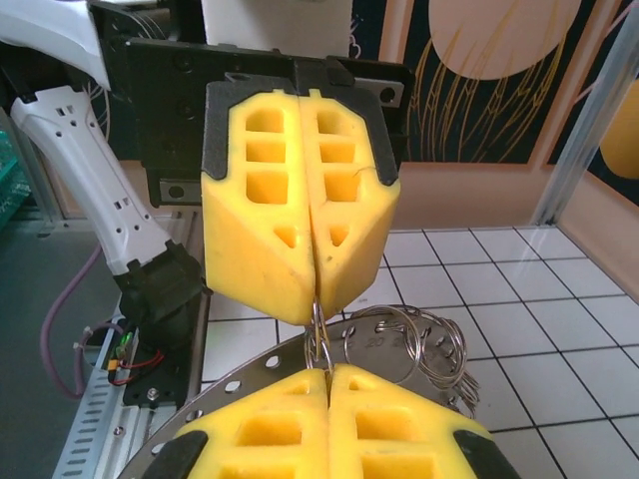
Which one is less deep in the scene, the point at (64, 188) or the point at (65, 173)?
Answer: point at (65, 173)
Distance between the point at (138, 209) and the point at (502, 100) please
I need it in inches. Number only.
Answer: 25.8
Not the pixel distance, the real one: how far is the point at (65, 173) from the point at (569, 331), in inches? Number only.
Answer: 27.7
